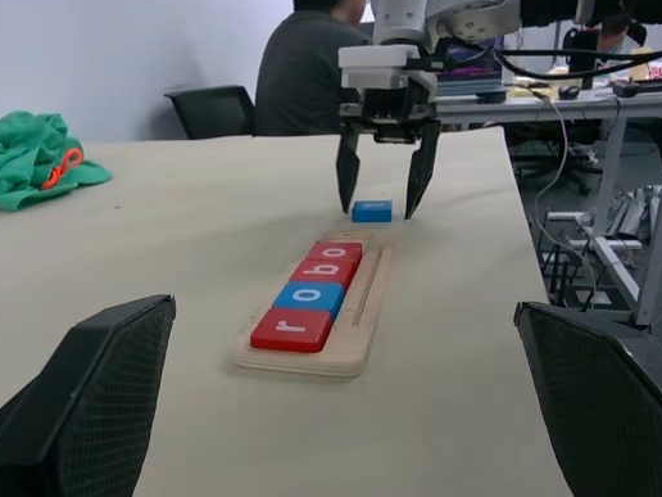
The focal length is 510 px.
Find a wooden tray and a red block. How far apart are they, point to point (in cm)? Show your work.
Wooden tray: pixel (341, 358), depth ≈ 20.8 cm
Red block: pixel (285, 329), depth ≈ 22.5 cm
Difference in the image plane ≈ 2.6 cm
Depth difference = 22.5 − 20.8 = 1.7 cm
Straight-line distance = √(difference in the image plane² + depth difference²) = √(2.6² + 1.7²) = 3.1 cm
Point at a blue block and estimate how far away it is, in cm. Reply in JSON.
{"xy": [307, 297], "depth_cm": 25.4}
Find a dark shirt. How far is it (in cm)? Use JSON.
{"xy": [311, 44], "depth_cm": 100.7}
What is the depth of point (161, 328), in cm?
9.4
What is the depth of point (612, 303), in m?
1.544
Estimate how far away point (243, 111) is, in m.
1.172
